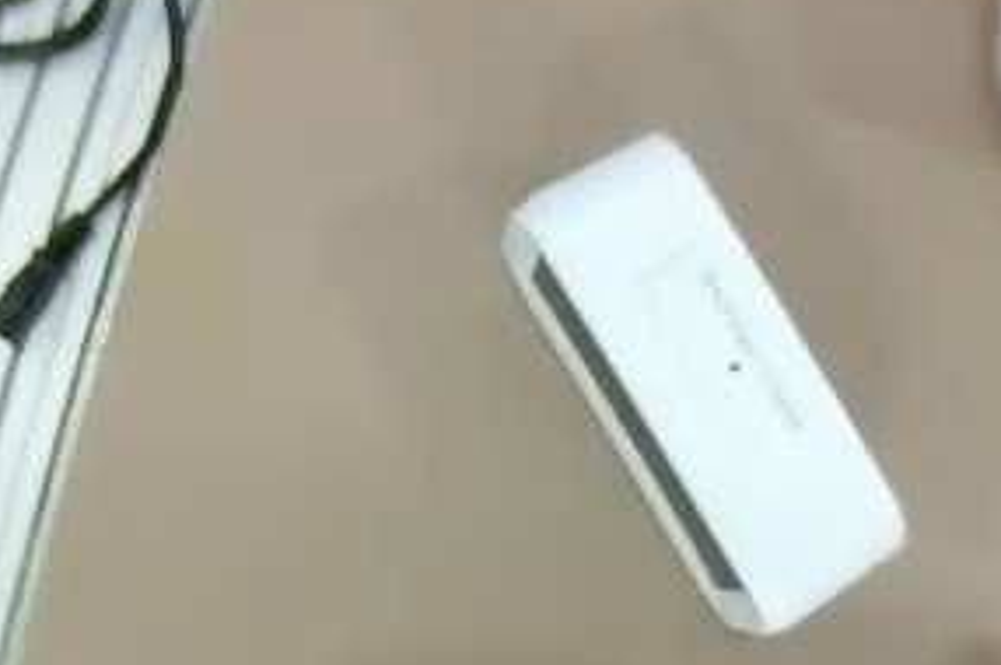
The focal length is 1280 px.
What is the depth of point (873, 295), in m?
0.40
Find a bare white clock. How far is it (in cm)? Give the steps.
Location: (708, 432)
Opposite edges: (574, 172), (832, 598)
Span in pixels = sqrt((832 - 574)^2 + (598 - 172)^2) = 498 px
Real span ≈ 13.2 cm
Distance from the camera = focal length * real span / span in pixels = 1280 * 13.2 / 498 = 33.9 cm
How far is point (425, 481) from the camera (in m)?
0.40
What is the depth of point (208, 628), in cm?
39.4
